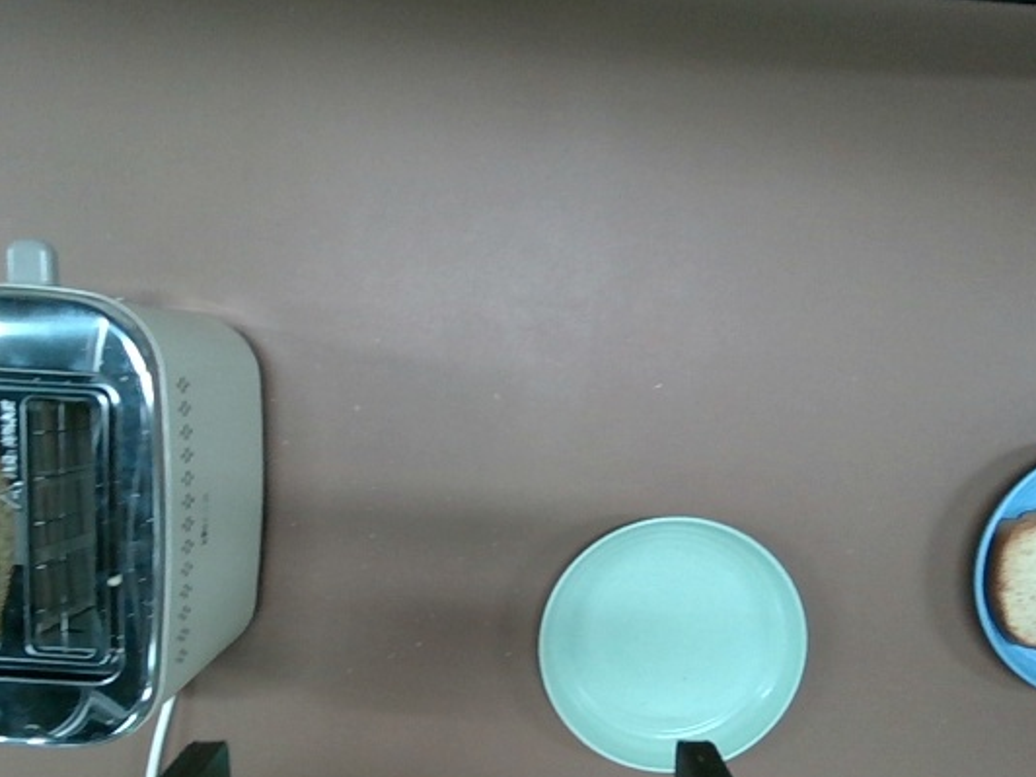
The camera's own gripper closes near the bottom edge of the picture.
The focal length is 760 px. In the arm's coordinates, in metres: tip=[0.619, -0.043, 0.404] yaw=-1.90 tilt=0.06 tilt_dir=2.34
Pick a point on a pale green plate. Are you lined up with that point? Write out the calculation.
Pale green plate: pixel (672, 639)
Going straight down, the gripper lands at: (505, 475)
Offset right in the picture ~ 0.127 m
Offset up in the picture ~ -0.129 m
Picture right, in the arm's axes = (cos(yaw), sin(yaw)) = (cos(-1.90), sin(-1.90)) = (-0.323, -0.946)
Picture up, in the arm's axes = (-sin(yaw), cos(yaw)) = (0.946, -0.323)
Move = offset right * picture right + offset up * picture up = 0.127 * (-0.323, -0.946) + (-0.129) * (0.946, -0.323) = (-0.163, -0.078) m
New position = tip + move = (0.619, -0.043) + (-0.163, -0.078) = (0.456, -0.121) m
Length of the move = sqrt((-0.163)**2 + (-0.078)**2) = 0.181 m
Lined up (within 0.02 m)? 0.181 >= 0.02, so no
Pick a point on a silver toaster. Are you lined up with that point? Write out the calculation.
Silver toaster: pixel (195, 513)
Going straight down, the gripper lands at: (505, 475)
Offset right in the picture ~ -0.178 m
Offset up in the picture ~ 0.001 m
Picture right, in the arm's axes = (cos(yaw), sin(yaw)) = (cos(-1.90), sin(-1.90)) = (-0.323, -0.946)
Picture up, in the arm's axes = (-sin(yaw), cos(yaw)) = (0.946, -0.323)
Move = offset right * picture right + offset up * picture up = -0.178 * (-0.323, -0.946) + 0.001 * (0.946, -0.323) = (0.058, 0.168) m
New position = tip + move = (0.619, -0.043) + (0.058, 0.168) = (0.677, 0.125) m
Length of the move = sqrt(0.058**2 + 0.168**2) = 0.178 m
Lined up (within 0.02 m)? 0.178 >= 0.02, so no
